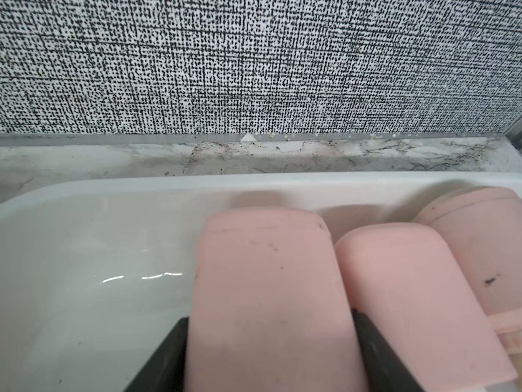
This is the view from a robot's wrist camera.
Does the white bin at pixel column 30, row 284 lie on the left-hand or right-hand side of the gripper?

Left.

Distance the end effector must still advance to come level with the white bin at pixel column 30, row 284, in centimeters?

3.1 cm.

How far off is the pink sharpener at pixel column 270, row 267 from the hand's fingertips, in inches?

1.1 in.

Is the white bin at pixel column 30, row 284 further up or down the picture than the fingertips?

Up.

